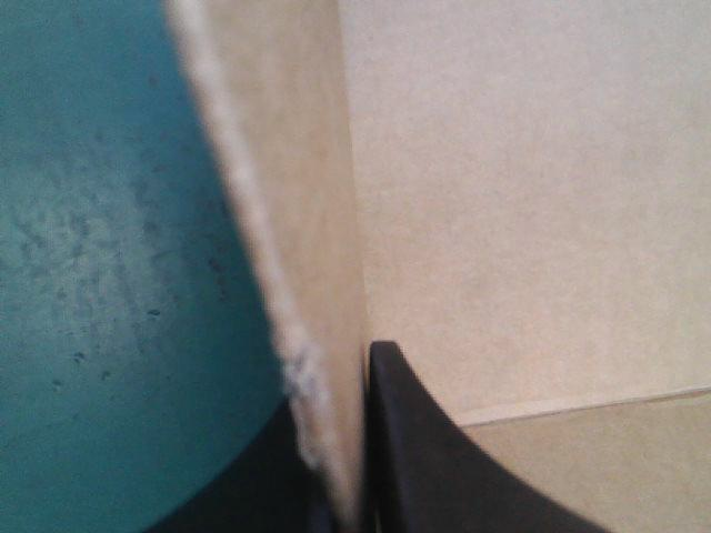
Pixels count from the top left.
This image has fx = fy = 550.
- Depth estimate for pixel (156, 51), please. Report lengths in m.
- Somewhere near 0.162 m.
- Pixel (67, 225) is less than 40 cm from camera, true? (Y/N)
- Y
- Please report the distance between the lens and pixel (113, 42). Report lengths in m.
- The depth is 0.161 m.
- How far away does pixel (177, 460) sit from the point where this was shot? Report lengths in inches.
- Close to 7.9 in.
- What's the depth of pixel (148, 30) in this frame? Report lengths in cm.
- I'd say 16.0 cm.
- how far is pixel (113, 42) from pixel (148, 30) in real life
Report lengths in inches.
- Roughly 0.4 in in a straight line.
